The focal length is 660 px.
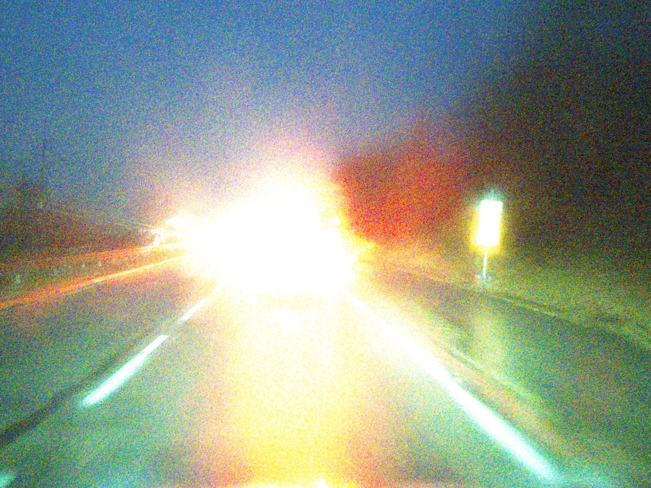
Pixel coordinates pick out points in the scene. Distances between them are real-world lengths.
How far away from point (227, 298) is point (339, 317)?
3859 mm

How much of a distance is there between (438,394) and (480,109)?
14645 mm

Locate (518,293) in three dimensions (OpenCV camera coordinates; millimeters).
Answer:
(4920, 1209, 17093)

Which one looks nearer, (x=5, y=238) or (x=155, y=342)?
(x=155, y=342)

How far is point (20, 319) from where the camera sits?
1107 centimetres

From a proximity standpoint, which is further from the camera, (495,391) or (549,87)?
(549,87)

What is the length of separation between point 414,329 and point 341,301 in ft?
13.8

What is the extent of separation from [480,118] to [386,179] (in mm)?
37726

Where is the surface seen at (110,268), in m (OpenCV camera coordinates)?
(-7.11, 0.76, 21.91)

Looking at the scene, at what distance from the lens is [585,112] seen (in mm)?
19362

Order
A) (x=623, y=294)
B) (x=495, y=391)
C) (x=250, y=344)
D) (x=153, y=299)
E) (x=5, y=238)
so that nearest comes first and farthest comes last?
(x=495, y=391)
(x=250, y=344)
(x=623, y=294)
(x=153, y=299)
(x=5, y=238)

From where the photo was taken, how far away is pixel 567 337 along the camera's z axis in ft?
30.2

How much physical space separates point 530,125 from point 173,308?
13099 millimetres

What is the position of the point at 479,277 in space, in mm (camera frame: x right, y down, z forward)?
(4591, 949, 19864)

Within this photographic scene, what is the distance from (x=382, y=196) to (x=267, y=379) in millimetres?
50872

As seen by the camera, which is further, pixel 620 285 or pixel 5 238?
pixel 5 238

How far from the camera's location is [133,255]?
96.9 ft

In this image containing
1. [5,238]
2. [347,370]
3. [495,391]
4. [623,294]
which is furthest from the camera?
[5,238]

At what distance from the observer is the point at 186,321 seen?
11.2 metres

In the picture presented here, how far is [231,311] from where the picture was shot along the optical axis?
1240cm

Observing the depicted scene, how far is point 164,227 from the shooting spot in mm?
33616

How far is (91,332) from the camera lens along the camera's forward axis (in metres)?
9.63

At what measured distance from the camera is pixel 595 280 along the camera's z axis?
15.4m
